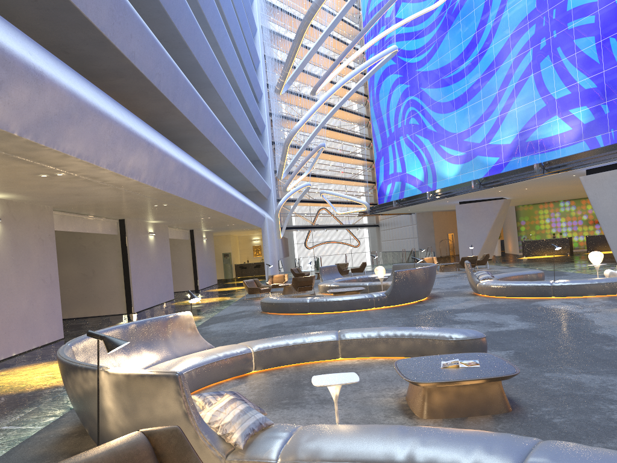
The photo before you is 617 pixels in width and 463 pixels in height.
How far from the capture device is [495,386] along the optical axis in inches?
208

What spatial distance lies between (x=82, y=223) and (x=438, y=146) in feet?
82.0

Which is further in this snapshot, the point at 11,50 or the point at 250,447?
the point at 11,50

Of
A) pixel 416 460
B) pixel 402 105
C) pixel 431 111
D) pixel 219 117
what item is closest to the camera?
pixel 416 460

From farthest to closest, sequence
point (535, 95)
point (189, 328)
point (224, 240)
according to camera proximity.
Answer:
point (224, 240) → point (535, 95) → point (189, 328)

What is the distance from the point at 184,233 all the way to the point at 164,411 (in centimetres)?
2605

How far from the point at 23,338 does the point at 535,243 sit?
32066 mm

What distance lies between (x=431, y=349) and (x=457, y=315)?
4576 mm

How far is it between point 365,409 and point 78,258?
53.7 feet

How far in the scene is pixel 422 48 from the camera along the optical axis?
3605cm

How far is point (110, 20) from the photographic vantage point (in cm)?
978

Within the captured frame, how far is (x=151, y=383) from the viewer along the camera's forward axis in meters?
3.79

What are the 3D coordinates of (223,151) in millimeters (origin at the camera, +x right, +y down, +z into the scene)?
(-3509, -4062, 21979)

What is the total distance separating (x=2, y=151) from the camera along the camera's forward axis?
7295mm

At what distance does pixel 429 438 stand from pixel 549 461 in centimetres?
77

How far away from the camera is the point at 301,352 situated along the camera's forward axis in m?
8.11

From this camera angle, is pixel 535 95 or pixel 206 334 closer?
pixel 206 334

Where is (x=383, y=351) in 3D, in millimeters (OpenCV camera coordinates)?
(1129, 1525, 8037)

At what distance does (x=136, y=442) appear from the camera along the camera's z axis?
310 cm

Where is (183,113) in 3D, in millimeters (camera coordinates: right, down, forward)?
(-3637, -3957, 15534)

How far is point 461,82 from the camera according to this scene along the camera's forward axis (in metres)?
32.1

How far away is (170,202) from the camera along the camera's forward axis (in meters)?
15.5
